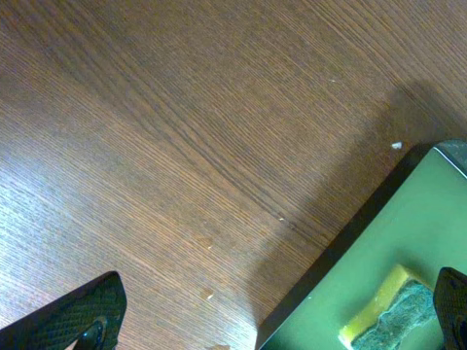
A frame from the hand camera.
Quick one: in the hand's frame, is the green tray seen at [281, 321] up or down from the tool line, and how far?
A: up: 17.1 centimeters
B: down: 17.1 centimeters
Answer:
B
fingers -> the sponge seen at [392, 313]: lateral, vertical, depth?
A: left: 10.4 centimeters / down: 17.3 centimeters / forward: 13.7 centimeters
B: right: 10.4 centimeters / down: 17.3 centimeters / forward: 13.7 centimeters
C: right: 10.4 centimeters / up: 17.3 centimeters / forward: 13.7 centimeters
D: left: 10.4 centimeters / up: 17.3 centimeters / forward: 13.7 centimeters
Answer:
B
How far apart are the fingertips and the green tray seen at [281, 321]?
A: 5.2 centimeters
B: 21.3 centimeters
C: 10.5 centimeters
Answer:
B
